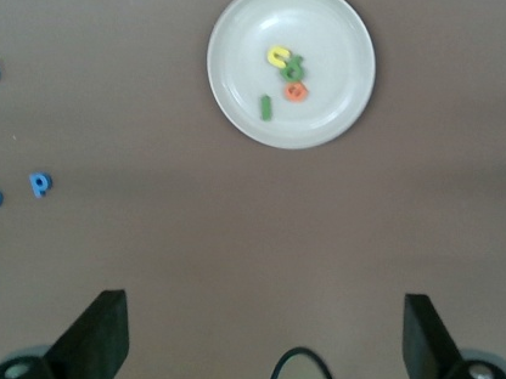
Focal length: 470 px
**Sideways adjustment for the plate near (296, 16)?**
0.9 cm to the right.

**Please tell me if, in the camera image, the end effector must shift up or down to be aimed at the plate near (296, 16).
A. up B. down**
A

**Quick one: depth of the plate near (296, 16)?
A. 56.0 cm B. 331.3 cm C. 101.3 cm D. 183.2 cm**
A

